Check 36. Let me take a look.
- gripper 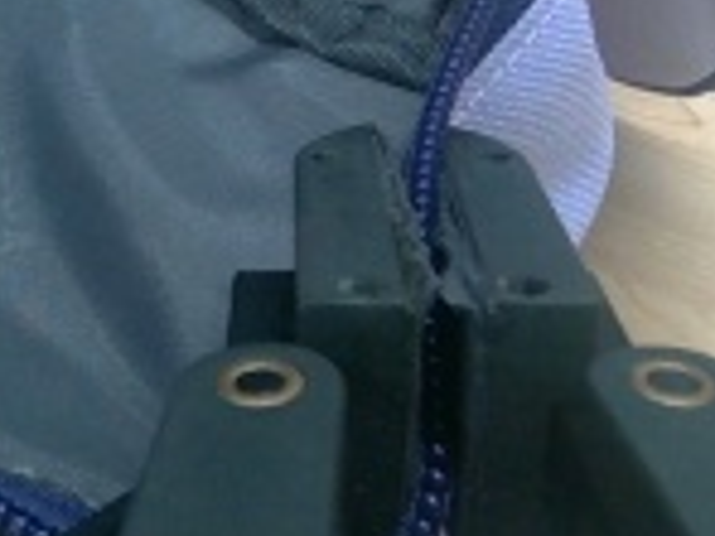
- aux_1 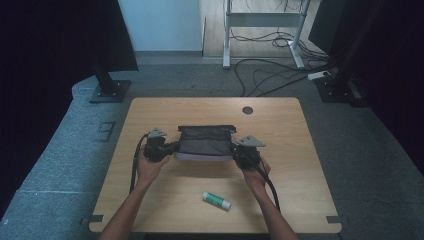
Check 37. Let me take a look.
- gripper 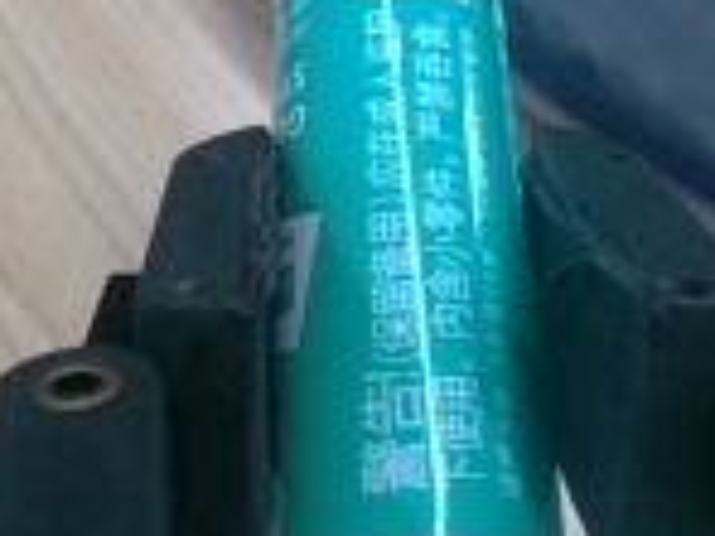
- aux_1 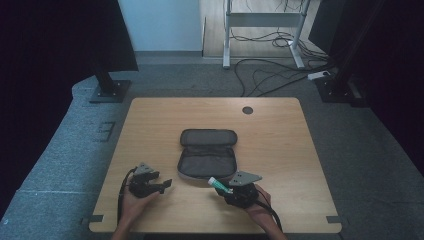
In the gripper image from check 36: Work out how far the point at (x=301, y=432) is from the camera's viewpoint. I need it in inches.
about 2.6 inches
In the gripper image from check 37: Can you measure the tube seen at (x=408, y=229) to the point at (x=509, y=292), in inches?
about 0.4 inches
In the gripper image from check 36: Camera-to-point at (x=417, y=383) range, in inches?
about 3.1 inches
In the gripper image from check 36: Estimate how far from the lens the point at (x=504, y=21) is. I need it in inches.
about 4.9 inches
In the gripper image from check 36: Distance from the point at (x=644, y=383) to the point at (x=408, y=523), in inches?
about 0.8 inches
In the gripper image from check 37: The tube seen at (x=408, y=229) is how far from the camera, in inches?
about 3.6 inches
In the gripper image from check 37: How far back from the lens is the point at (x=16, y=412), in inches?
about 2.7 inches
